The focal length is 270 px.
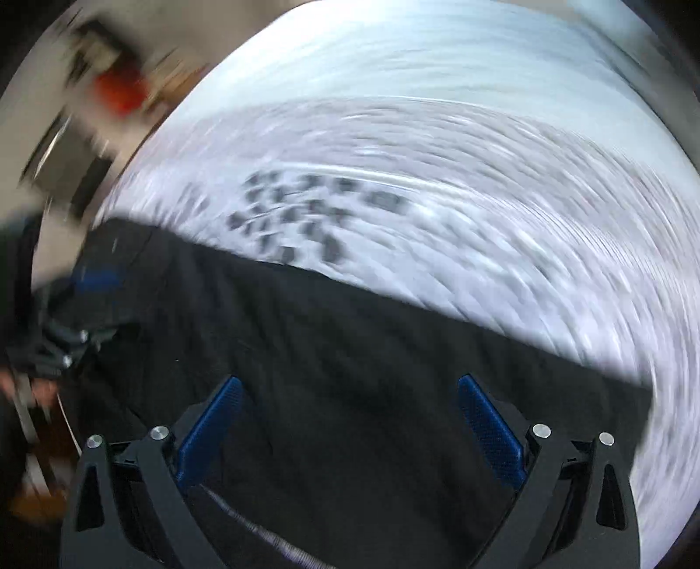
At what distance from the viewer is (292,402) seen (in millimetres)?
160

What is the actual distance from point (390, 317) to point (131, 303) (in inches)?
11.58

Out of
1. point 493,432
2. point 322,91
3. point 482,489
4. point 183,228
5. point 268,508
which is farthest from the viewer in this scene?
point 322,91

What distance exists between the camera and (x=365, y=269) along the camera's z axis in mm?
198

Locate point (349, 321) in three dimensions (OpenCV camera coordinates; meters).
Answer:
(0.000, 0.016, 0.180)

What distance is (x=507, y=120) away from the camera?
21.0cm

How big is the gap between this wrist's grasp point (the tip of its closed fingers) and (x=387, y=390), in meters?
0.039

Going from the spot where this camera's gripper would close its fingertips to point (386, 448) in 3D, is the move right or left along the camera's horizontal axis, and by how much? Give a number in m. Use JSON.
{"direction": "right", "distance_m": 0.021}

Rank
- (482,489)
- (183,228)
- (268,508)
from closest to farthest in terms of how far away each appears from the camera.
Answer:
(482,489) → (268,508) → (183,228)

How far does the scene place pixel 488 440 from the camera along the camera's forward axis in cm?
7.9

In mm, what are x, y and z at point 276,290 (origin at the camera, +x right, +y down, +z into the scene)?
(-57, -5, 203)

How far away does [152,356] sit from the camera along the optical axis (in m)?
0.208

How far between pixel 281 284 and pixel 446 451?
167 millimetres

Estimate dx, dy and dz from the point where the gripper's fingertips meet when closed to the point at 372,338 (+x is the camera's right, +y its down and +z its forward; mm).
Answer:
(13, -10, 41)

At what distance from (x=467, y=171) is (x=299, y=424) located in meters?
0.240

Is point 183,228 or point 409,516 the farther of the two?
point 183,228

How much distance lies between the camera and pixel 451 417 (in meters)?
0.139

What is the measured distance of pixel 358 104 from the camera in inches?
11.15

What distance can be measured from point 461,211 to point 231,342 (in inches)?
8.06

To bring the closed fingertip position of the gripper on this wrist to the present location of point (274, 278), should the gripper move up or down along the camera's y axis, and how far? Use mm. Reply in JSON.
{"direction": "up", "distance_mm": 52}

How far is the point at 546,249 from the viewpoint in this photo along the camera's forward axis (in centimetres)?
16.1

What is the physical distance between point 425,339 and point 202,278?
19.9 cm

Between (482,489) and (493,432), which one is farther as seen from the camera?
(482,489)

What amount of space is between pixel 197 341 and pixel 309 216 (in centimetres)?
14.6

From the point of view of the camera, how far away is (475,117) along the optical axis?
22.4cm

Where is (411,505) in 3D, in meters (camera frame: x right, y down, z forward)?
(0.037, 0.124, 0.121)
